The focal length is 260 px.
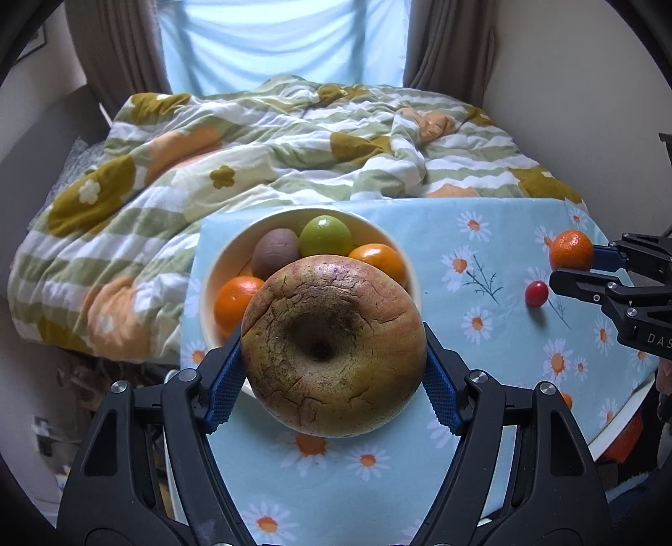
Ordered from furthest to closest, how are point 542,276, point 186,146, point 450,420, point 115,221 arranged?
1. point 186,146
2. point 115,221
3. point 542,276
4. point 450,420

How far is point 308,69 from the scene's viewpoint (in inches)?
43.98

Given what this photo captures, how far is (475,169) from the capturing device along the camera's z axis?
0.675m

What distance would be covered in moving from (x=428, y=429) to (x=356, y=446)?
6.5 centimetres

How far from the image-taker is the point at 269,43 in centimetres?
95.9

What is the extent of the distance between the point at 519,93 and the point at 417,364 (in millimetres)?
1340

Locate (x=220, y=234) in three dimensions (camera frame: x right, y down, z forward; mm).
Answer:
(-141, -28, 299)

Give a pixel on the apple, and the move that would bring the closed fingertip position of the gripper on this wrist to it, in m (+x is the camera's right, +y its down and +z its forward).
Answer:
(334,347), offset (0.000, -0.007, -0.054)

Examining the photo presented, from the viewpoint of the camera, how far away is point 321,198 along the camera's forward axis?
1.795 feet

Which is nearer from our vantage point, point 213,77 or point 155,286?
point 155,286

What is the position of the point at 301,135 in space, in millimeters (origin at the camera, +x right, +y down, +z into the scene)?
(-94, -349, 681)

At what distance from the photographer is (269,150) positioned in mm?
628

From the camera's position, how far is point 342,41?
1.012 m

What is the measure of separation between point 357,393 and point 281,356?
0.086 ft

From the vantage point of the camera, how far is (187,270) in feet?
1.424

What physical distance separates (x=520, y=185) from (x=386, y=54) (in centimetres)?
108.9

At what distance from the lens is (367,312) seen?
0.252 feet

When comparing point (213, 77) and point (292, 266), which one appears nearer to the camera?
point (292, 266)
